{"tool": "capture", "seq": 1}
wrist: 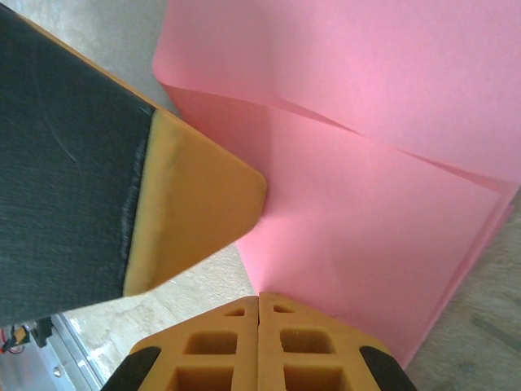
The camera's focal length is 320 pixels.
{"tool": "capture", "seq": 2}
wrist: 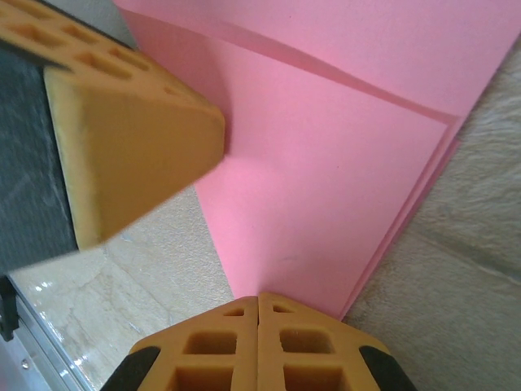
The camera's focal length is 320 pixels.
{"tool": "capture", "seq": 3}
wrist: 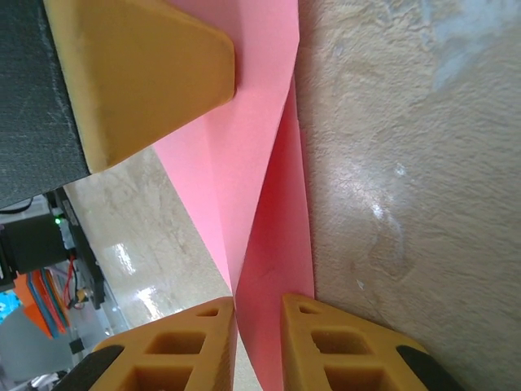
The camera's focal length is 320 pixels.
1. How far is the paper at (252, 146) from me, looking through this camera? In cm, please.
8.6
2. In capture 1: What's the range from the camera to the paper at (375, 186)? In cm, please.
6.9
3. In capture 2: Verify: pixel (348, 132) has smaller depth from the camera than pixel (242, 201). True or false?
true
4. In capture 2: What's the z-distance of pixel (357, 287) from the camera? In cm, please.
7.4
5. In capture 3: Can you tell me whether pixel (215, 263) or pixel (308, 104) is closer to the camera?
pixel (308, 104)
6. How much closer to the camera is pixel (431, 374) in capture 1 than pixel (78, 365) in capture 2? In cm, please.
14.6
